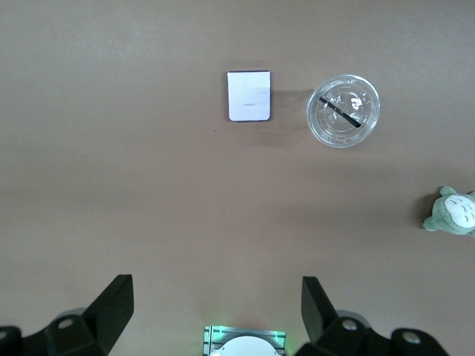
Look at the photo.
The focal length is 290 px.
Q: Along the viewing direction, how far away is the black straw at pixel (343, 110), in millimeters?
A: Close to 398 mm.
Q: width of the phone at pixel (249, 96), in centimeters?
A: The phone at pixel (249, 96): about 7.5 cm.
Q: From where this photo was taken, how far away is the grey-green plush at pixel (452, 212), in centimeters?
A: Its depth is about 51.6 cm.
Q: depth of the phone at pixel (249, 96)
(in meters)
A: 0.512 m or so.
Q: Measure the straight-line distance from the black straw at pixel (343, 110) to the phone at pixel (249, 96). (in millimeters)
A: Best guess: 179 mm.
